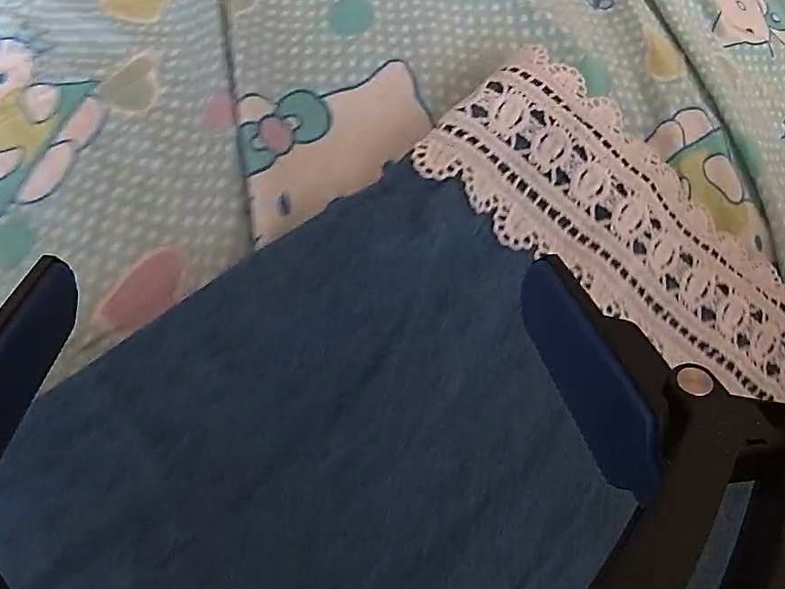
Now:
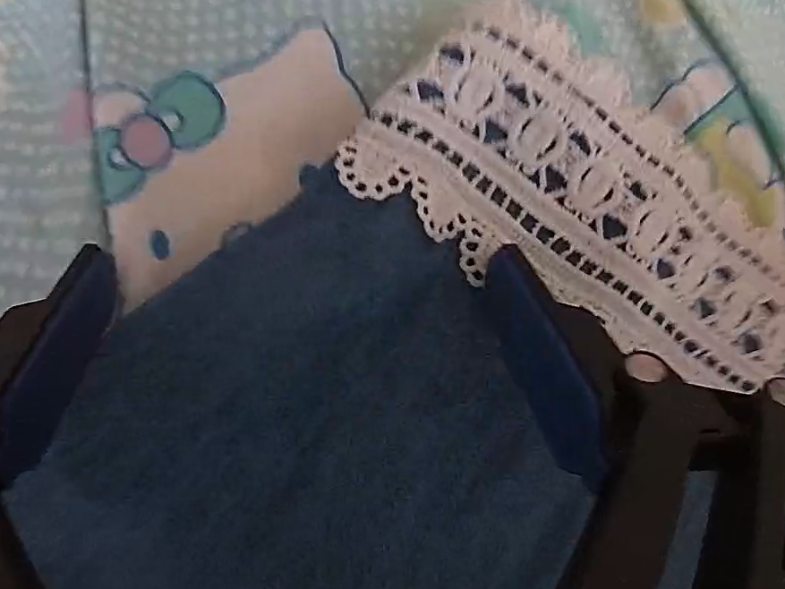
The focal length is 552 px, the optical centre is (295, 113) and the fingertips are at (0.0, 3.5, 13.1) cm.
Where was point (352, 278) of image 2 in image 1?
[418, 230]
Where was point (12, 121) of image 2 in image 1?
[166, 113]
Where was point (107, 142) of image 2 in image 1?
[249, 133]
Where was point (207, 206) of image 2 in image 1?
[318, 181]
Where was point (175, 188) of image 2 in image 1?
[296, 168]
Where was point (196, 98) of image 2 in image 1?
[310, 107]
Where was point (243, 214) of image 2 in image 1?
[342, 188]
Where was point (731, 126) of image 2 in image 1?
[711, 156]
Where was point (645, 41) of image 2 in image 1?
[646, 88]
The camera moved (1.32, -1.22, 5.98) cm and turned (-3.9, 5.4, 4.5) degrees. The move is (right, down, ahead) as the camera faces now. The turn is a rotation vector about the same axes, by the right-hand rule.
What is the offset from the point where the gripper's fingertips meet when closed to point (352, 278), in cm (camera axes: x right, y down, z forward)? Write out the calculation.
In image 1: (418, 230)
Lens distortion: small
With the camera's turn undone = (418, 230) rotated by (3.9, -5.4, -4.5) degrees = (370, 182)
Parallax in y = 182 − 278 = -96 px
Pixels from centre = 182 − 113 = 69 px
Depth = (focal length × move down − pixels from centre × move ahead) / parallax = (552 × (-1.22) − 69 × 5.98) / (-96) = (-673.44 − 412.62) / (-96) = -1086.06 / (-96) = 11.3 cm
Right of the camera = (x − centre x) × depth / focal length = (352 − 295) × 11.3 / 552 = 1.2 cm
Down from the camera = (y − centre y) × depth / focal length = (278 − 113) × 11.3 / 552 = 3.4 cm
From the fingertips = (right, down, depth) − fingertips = (1.2, 3.4, 11.3) − (0.0, 3.5, 13.1) = (1.2, -0.1, -1.8) cm
Between the fingers? yes
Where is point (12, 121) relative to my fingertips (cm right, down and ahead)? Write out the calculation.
In image 1: (166, 113)
Lens distortion: too large to triangulate
Estimated depth ≈ 15.0 cm
Right of the camera ≈ -8.5 cm
Down from the camera ≈ 0.2 cm
From the fingertips = (right, down, depth) − fingertips = (-8.5, 0.2, 15.0) − (0.0, 3.5, 13.1) = (-8.5, -3.3, 1.9) cm
Between the fingers? no
